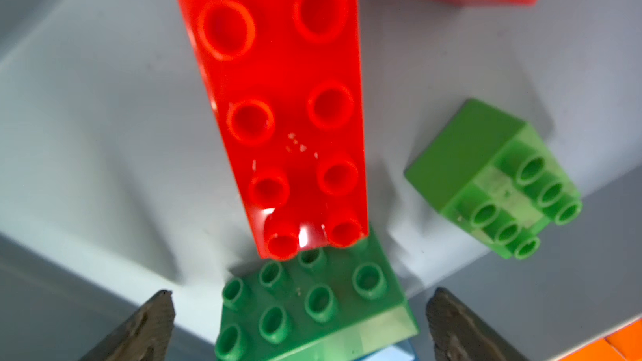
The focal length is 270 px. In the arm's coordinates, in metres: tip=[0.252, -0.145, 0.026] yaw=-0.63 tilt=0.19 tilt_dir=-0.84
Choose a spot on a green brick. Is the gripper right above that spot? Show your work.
Green brick: pixel (309, 328)
Going straight down, the gripper lands at: (303, 301)
Error right in the picture ≈ 0.001 m
Error up in the picture ≈ 0.004 m
Picture right, in the arm's axes = (cos(yaw), sin(yaw)) = (cos(-0.63), sin(-0.63)) = (0.808, -0.589)
Picture up, in the arm's axes = (-sin(yaw), cos(yaw)) = (0.589, 0.808)
Move = error right * picture right + error up * picture up = 0.001 * (0.808, -0.589) + 0.004 * (0.589, 0.808) = (0.003, 0.003) m
New position = tip + move = (0.252, -0.145) + (0.003, 0.003) = (0.255, -0.142) m
Distance to move = sqrt(0.003^2 + 0.003^2) = 0.004 m
Lined up (within 0.02 m)? 0.004 < 0.02, so yes
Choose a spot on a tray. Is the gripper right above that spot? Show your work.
Tray: pixel (53, 123)
Going straight down, the gripper lands at: (303, 301)
Error right in the picture ≈ -0.062 m
Error up in the picture ≈ 0.063 m
Picture right, in the arm's axes = (cos(yaw), sin(yaw)) = (cos(-0.63), sin(-0.63)) = (0.808, -0.589)
Picture up, in the arm's axes = (-sin(yaw), cos(yaw)) = (0.589, 0.808)
Move = error right * picture right + error up * picture up = -0.062 * (0.808, -0.589) + 0.063 * (0.589, 0.808) = (-0.013, 0.087) m
New position = tip + move = (0.252, -0.145) + (-0.013, 0.087) = (0.239, -0.058) m
Distance to move = sqrt((-0.013)^2 + 0.087^2) = 0.088 m
Lined up (within 0.02 m)? 0.088 >= 0.02, so no
